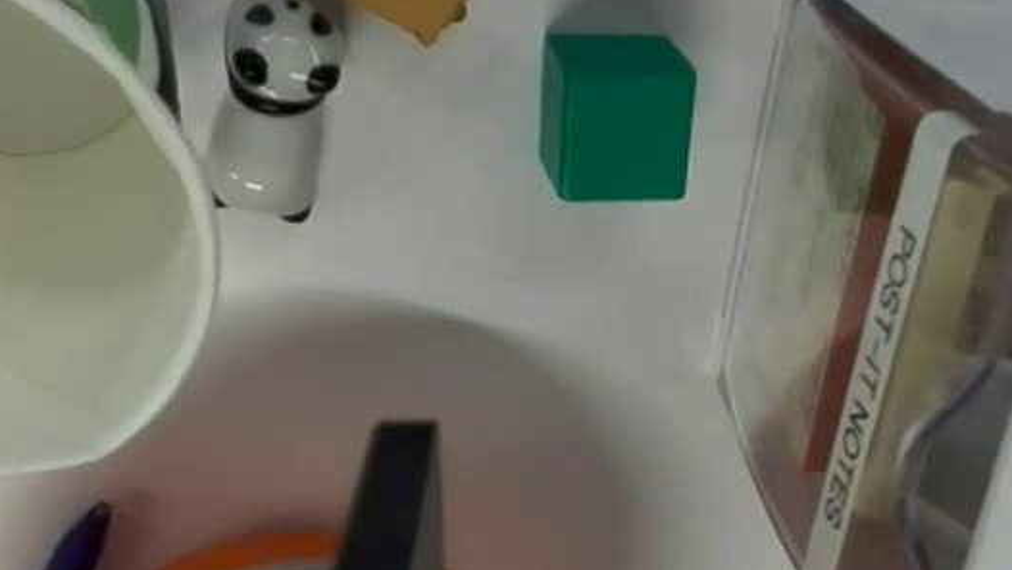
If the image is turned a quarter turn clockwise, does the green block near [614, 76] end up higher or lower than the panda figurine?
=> lower
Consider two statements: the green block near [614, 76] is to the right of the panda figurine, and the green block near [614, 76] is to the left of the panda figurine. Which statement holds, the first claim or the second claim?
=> the first claim
